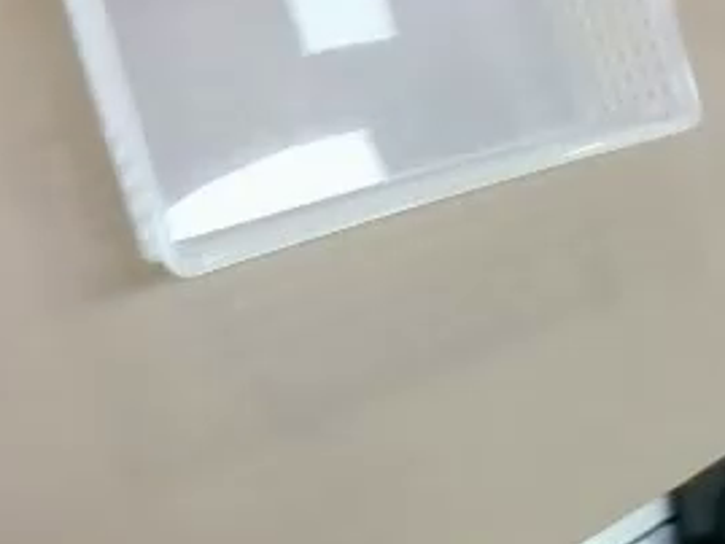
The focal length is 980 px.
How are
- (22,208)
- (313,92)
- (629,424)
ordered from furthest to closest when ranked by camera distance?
(629,424) > (313,92) > (22,208)

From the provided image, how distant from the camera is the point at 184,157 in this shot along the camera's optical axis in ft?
1.438

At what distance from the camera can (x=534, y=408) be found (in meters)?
0.507

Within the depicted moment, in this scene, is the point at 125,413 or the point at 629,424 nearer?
the point at 125,413

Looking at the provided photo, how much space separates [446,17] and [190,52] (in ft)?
0.463

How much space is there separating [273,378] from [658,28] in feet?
0.865

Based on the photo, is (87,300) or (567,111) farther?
(567,111)

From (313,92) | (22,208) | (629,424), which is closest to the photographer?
(22,208)

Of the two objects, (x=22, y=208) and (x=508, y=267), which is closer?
(x=22, y=208)

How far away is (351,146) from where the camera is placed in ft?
1.556

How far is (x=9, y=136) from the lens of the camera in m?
0.405

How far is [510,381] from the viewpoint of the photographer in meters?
0.502

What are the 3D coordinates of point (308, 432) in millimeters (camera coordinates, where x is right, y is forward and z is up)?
(-25, 454, -75)

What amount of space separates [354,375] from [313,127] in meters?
0.120

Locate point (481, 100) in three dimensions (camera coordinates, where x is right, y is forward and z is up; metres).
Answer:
(0.063, 0.508, 0.090)

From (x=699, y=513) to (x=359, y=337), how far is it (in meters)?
0.405

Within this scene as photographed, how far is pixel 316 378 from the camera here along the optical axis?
1.500 feet

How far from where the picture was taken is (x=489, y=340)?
0.498 metres

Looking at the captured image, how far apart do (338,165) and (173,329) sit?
0.113m

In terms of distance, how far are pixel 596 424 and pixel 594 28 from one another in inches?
8.51

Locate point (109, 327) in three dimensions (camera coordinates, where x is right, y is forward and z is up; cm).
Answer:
(-11.1, 41.8, -2.3)

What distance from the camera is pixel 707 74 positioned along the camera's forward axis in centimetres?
58.2

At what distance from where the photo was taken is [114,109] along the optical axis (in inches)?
13.85
